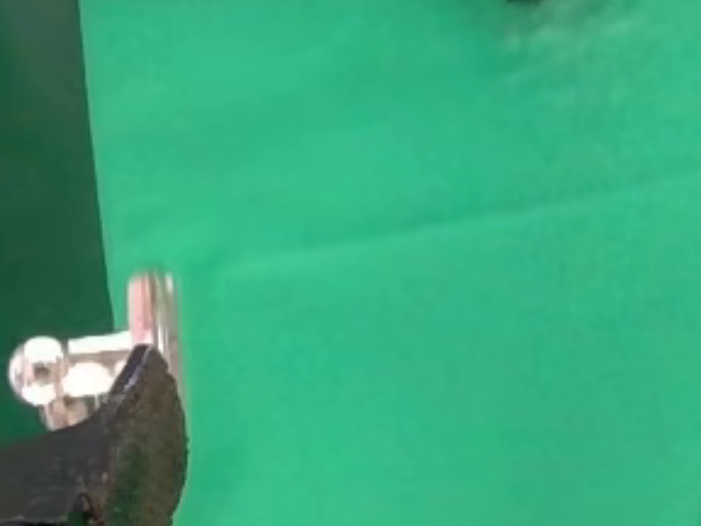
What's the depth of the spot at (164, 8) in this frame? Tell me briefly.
Estimated at 541 mm.
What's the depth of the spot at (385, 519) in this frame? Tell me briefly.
Estimated at 391 mm.
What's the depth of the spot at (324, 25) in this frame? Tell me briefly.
Estimated at 524 mm.
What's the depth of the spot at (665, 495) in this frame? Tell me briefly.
Estimated at 382 mm.
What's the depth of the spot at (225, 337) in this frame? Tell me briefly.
Estimated at 440 mm.
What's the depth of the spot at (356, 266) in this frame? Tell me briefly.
Estimated at 451 mm.
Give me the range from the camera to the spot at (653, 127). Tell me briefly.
The depth is 472 mm.
